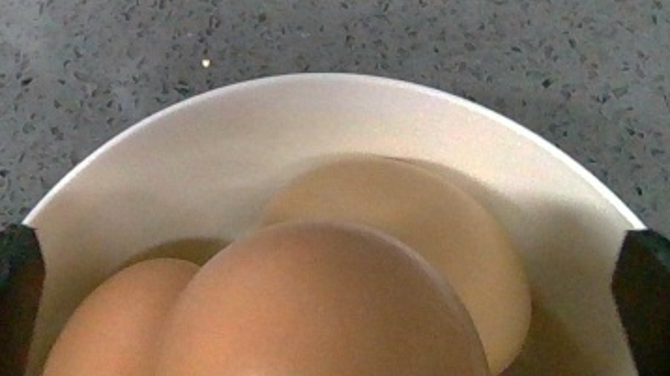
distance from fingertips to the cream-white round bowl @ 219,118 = 1.7 in
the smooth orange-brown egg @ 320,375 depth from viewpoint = 3.0 in
